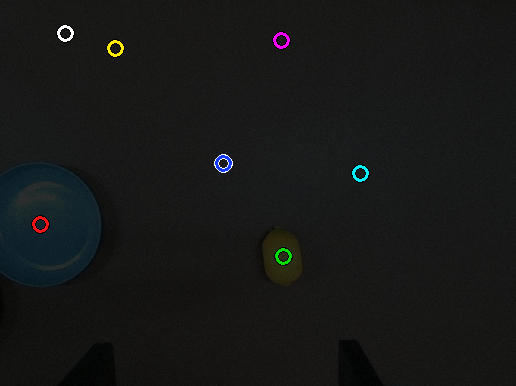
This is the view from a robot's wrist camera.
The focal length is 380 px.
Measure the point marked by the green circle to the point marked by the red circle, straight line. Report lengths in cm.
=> about 39.3 cm
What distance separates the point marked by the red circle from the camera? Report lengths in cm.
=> about 60.3 cm
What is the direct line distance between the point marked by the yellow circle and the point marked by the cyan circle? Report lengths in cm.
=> about 44.2 cm
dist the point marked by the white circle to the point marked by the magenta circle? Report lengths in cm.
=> about 34.9 cm
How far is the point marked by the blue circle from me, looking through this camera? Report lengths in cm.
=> about 61.5 cm
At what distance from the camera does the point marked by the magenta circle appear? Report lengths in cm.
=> about 61.5 cm
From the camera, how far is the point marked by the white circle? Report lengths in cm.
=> about 61.4 cm
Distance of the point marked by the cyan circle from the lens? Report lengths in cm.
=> about 61.6 cm
